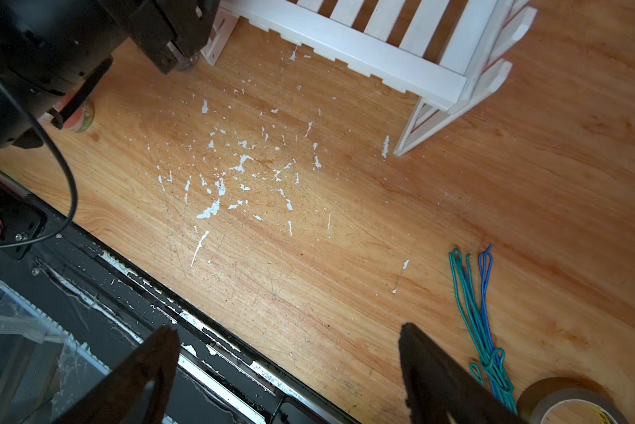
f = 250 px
Looking through the wrist camera, do I go up or down to face the tape roll near (550,392) head-on?
Down, in its own frame.

I'm aiming for the tape roll near (550,392): left or right from here?
That's right.

In the direction the gripper is pointing, how far off is the tape roll near (550,392)?
Something like 9.0 centimetres.

